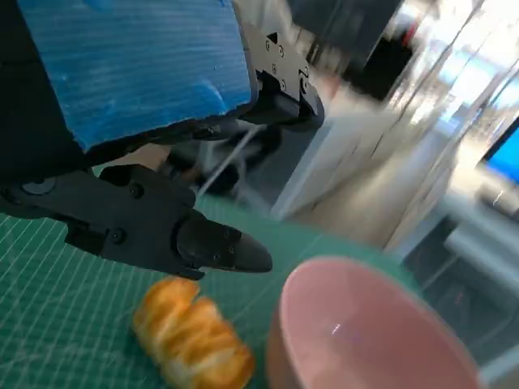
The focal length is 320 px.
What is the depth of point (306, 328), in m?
0.319
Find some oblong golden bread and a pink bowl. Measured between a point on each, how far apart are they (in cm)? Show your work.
Oblong golden bread: pixel (193, 340), depth: about 24.3 cm
Pink bowl: pixel (365, 328), depth: about 33.1 cm
Gap across the image: about 16.4 cm
Depth gap = 33.1 - 24.3 = 8.8 cm
Distance = sqrt(gap across the image^2 + depth gap^2) = sqrt(16.4^2 + 8.8^2) = 18.6 cm
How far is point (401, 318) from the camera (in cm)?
32.1
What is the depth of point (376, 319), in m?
0.329
